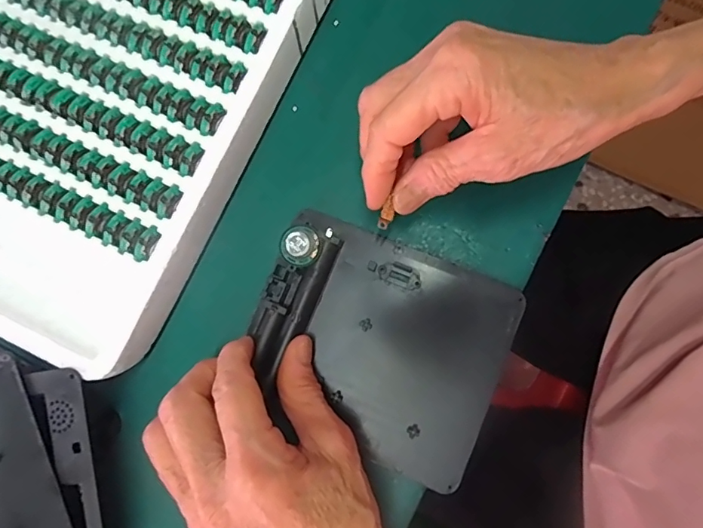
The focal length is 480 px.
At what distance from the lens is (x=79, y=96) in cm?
26.6

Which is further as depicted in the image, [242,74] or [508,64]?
[242,74]

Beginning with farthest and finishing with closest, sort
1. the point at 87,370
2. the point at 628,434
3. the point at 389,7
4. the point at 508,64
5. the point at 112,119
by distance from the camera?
1. the point at 628,434
2. the point at 389,7
3. the point at 112,119
4. the point at 87,370
5. the point at 508,64

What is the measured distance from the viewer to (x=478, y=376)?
0.25 m

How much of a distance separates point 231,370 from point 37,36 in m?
0.22

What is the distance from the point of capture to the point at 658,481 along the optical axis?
1.047ft

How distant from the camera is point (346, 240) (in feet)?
0.88

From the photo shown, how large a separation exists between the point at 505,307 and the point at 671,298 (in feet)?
0.65

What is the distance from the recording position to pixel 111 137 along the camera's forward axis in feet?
0.86

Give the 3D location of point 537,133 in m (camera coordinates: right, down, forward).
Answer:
(0.076, -0.053, 0.197)

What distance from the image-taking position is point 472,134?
212mm

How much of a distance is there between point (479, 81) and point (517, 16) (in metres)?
0.13

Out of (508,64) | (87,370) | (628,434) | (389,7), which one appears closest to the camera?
(508,64)

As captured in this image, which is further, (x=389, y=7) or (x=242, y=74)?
(x=389, y=7)

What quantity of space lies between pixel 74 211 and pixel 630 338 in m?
0.39

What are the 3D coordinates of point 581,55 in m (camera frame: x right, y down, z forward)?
(0.093, -0.084, 0.194)

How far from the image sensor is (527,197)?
0.857 ft

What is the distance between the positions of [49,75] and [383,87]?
0.19 metres

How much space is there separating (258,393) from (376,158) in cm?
11.8

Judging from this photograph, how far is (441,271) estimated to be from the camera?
0.26m

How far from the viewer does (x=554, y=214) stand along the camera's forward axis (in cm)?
25.9

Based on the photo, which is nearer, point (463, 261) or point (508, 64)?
point (508, 64)

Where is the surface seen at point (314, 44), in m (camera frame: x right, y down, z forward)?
(-0.022, -0.131, 0.289)
